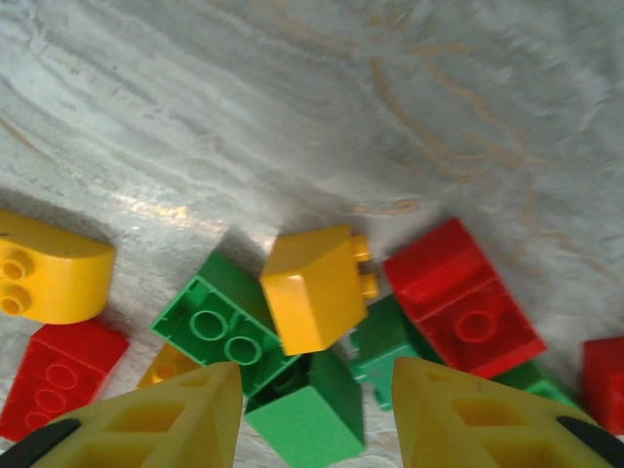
Seen from the camera, is the motion left or right when the hand shifts sideways from where the green brick at (216, 327) is to where the tilted yellow brick at (312, 287) is?
Options: right | left
right
Pulling a string tight with the green brick at (216, 327) as the anchor and the tilted yellow brick at (312, 287) as the far end, which way does it stretch in the image, left or right?
Options: right | left
right
